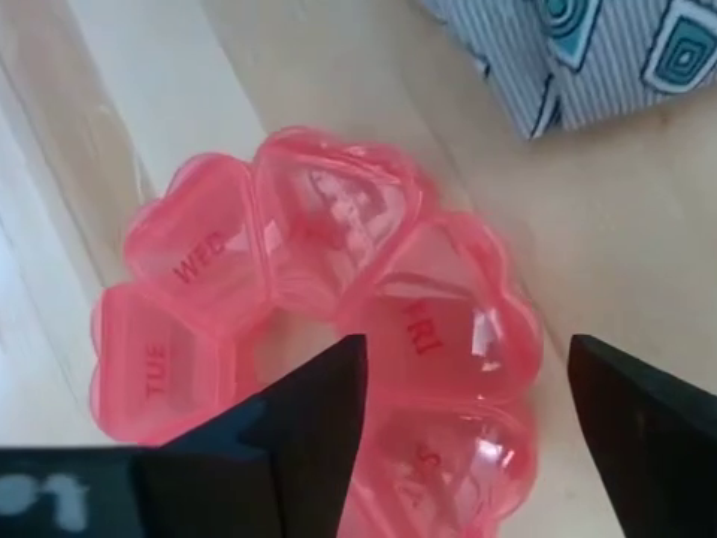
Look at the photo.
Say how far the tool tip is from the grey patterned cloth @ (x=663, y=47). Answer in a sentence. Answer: The gap between the jaw tips and the grey patterned cloth is about 7.4 centimeters.
